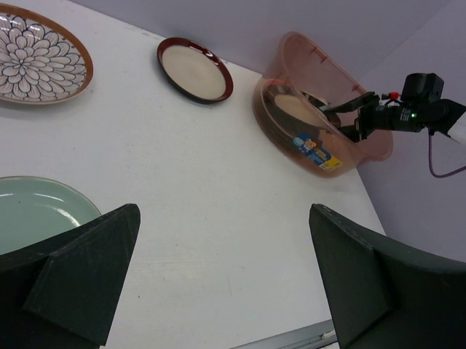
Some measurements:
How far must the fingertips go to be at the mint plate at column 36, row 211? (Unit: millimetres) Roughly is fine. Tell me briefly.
It measures 332 mm.

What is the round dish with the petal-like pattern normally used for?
It is normally used for serving or holding food.

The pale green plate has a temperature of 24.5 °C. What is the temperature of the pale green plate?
24.5 °C

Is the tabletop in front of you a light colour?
Yes, it is.

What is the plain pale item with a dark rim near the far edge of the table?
It is a small plate.

